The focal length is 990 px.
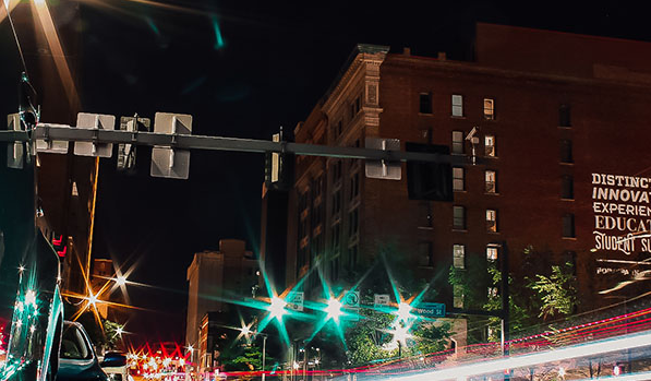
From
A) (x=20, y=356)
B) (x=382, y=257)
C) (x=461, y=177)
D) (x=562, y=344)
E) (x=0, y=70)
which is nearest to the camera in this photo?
(x=0, y=70)

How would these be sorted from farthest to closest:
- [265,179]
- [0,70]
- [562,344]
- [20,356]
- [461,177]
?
[461,177] > [562,344] > [265,179] > [20,356] > [0,70]

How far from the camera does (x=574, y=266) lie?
6602 centimetres

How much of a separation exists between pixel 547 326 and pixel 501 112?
2801 centimetres

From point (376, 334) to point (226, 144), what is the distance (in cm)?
3798

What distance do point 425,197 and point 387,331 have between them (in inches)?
1433

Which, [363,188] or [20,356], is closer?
[20,356]

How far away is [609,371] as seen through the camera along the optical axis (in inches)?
2106

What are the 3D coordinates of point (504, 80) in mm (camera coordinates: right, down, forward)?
(13790, -8544, 77676)

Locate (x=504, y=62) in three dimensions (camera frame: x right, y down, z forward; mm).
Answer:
(14062, -10087, 79143)

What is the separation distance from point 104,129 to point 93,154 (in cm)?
51

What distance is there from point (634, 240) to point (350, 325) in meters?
26.7

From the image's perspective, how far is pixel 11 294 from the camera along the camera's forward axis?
3.22 meters

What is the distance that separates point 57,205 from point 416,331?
95.1 ft

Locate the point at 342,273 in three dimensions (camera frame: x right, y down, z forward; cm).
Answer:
(120, 580, 7009)

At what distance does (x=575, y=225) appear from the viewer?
75.8 m

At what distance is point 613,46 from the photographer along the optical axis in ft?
268

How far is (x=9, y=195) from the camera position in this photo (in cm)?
314

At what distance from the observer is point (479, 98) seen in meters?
77.2

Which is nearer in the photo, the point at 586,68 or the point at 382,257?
the point at 382,257

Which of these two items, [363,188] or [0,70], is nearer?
[0,70]

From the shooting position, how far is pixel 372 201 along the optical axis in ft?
243

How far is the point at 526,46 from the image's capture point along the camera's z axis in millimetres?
80115
